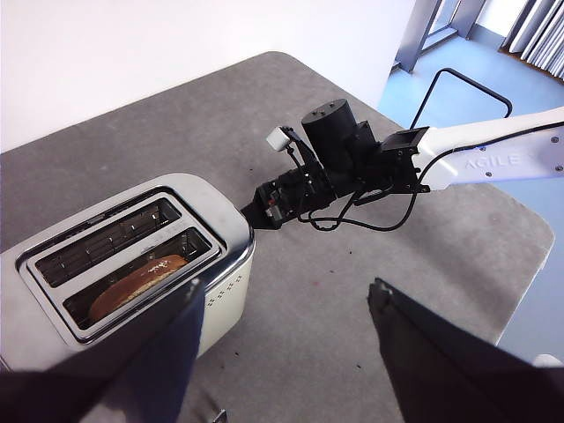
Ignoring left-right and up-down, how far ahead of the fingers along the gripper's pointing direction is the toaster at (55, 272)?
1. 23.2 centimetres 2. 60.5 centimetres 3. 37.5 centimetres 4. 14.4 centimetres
1
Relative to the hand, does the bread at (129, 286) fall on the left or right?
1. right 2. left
2
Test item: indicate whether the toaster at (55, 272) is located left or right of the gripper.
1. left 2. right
1
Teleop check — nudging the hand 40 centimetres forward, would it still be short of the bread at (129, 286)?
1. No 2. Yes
1
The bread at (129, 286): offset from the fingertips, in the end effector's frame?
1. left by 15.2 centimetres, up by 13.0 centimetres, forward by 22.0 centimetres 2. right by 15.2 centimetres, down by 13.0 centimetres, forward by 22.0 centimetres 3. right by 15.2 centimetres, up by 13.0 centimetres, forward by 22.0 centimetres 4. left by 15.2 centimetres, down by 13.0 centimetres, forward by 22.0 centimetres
4
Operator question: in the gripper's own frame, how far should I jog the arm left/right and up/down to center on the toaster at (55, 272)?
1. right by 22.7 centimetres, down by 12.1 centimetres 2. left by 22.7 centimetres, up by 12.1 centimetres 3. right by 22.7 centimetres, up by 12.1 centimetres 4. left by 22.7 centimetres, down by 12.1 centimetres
4
